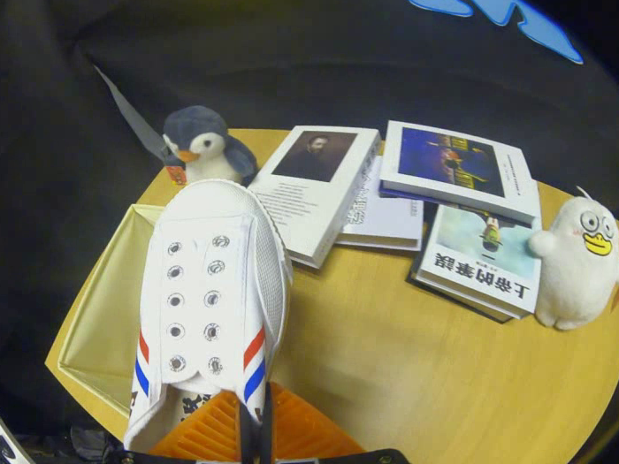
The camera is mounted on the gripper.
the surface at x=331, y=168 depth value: 44.1 centimeters
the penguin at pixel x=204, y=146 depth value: 39.7 centimeters
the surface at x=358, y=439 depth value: 27.6 centimeters
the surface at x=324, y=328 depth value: 37.9 centimeters
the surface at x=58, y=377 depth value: 36.6 centimeters
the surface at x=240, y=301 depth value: 12.6 centimeters
